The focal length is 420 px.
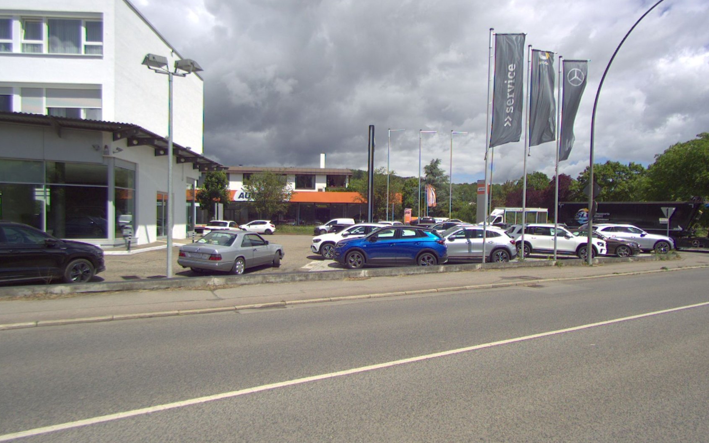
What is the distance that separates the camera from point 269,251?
15.5 meters

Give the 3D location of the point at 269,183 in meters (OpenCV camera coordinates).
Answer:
(-9.09, -3.91, 44.34)

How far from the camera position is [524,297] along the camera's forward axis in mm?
9052

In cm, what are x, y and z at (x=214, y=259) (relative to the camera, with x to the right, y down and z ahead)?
(-425, 111, 1243)

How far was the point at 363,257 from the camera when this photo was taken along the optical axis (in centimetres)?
1563

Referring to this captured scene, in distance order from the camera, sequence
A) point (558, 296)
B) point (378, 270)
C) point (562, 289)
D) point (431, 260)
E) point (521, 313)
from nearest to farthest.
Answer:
point (521, 313) → point (558, 296) → point (562, 289) → point (378, 270) → point (431, 260)

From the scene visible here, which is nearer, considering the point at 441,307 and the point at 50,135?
the point at 441,307

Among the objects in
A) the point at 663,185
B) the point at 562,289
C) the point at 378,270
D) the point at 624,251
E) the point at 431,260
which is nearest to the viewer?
the point at 562,289

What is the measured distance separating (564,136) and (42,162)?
76.1ft

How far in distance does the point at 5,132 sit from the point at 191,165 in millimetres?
12354

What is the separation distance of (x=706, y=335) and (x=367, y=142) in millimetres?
17094

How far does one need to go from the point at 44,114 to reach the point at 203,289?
12.2m

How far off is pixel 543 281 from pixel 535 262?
14.2 ft

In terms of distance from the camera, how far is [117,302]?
7.29m

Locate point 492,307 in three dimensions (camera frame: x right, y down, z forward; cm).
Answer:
(259, 156, 784)

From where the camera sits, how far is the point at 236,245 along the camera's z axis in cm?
1347

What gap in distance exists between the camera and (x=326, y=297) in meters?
8.70

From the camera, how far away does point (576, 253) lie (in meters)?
18.0

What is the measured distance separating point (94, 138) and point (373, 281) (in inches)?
577

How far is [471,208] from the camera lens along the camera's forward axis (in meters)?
64.5

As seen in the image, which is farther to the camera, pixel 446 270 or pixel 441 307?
pixel 446 270

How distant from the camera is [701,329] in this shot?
6.20m

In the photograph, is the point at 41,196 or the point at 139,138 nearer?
the point at 41,196
